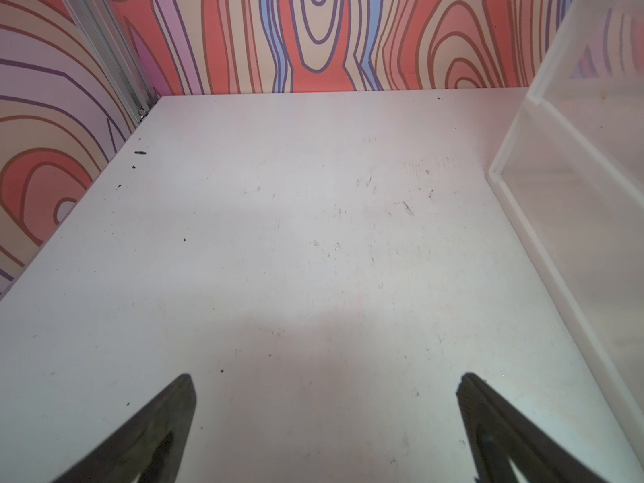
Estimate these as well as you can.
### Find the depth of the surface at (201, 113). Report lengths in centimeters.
The camera is 34.5 centimeters from the surface at (201, 113).

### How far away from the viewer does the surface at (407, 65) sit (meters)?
Roughly 0.377 meters.

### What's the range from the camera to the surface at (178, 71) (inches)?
Close to 15.5 inches.

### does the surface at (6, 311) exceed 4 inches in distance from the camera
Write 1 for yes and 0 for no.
1

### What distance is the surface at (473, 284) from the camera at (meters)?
Roughly 0.190 meters.

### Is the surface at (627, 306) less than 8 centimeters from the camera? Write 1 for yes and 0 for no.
0

